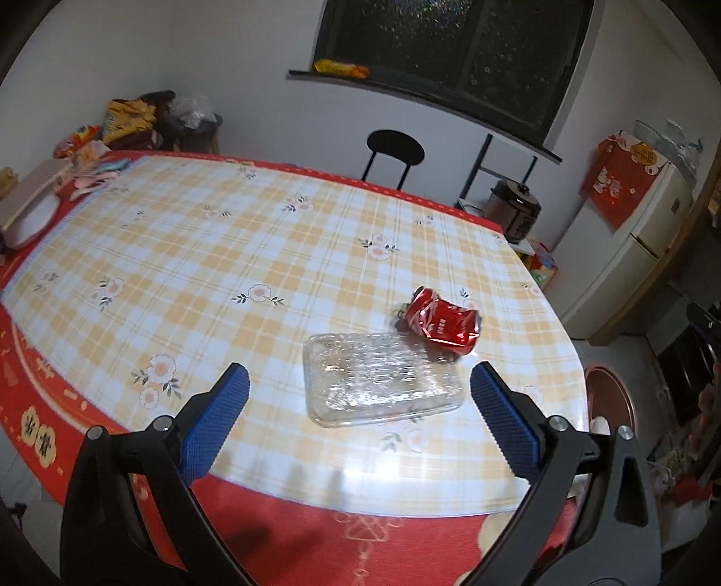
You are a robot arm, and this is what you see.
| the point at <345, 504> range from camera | 0.206 m. |
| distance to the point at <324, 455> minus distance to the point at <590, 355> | -1.231 m. |
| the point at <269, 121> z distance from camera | 1.154 m. |
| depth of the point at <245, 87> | 1.007 m. |
